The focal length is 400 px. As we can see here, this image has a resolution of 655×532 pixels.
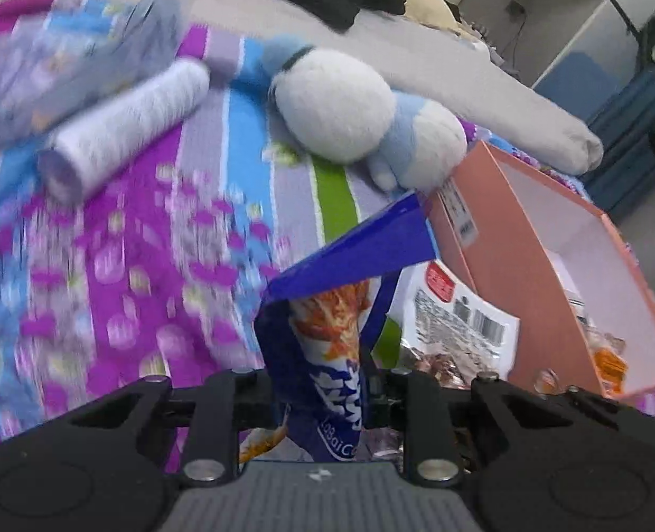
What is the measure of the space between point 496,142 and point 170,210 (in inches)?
21.79

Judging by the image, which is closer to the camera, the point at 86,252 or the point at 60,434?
the point at 60,434

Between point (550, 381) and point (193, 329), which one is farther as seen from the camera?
point (550, 381)

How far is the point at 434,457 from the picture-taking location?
0.065m

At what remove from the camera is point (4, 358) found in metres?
0.168

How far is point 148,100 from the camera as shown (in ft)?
0.956

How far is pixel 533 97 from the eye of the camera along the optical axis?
995mm

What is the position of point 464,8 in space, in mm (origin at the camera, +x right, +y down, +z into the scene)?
(744, -1392, 1720)

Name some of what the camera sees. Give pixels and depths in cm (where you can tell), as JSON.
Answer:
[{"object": "pale printed bag", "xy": [48, 72], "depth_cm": 25.4}, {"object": "white cylinder", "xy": [128, 130], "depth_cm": 27.2}, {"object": "blue snack bag", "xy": [334, 299]}, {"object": "pink box", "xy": [524, 267], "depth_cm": 32.9}]

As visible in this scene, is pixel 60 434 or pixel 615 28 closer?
pixel 60 434

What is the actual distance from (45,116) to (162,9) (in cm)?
12.5

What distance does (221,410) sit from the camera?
0.081 metres

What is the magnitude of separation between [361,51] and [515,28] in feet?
6.152

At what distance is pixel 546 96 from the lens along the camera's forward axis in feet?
5.540

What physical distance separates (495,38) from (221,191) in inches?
87.80

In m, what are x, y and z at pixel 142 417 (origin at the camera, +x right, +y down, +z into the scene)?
(-0.039, 0.033, 0.074)

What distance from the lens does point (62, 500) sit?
1.71 inches

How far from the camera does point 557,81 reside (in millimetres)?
1625
